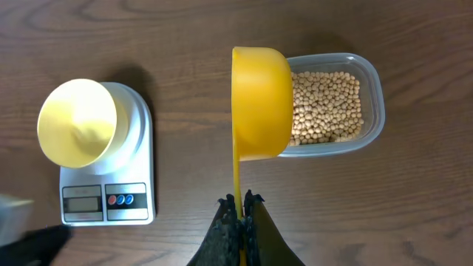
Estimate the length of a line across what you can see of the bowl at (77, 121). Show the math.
Real size ≈ 12.1 cm
Edges: (39, 143), (120, 102)
Size in the image = √((120 − 39)² + (143 − 102)²) = 91 px
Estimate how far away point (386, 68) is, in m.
0.344
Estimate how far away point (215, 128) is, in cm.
36.9
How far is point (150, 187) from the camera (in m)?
0.351
